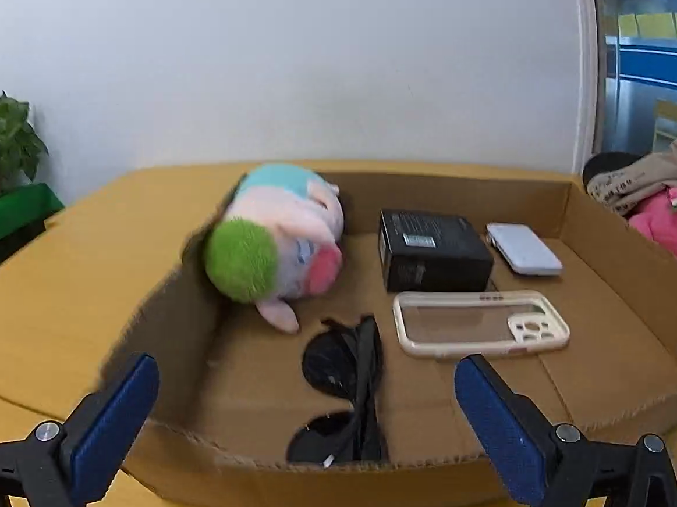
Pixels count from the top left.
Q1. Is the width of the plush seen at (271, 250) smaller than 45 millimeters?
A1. No.

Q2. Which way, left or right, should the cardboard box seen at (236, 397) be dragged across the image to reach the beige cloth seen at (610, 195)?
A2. Right.

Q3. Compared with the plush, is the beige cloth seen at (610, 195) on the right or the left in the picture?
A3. Right.

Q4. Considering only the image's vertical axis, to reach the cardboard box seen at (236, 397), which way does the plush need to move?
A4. Down.

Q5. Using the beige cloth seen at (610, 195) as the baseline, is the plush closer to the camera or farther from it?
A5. Closer.

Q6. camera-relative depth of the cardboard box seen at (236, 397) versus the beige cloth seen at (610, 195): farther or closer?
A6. Closer.

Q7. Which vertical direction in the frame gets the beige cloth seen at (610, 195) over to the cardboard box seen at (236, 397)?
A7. Down.

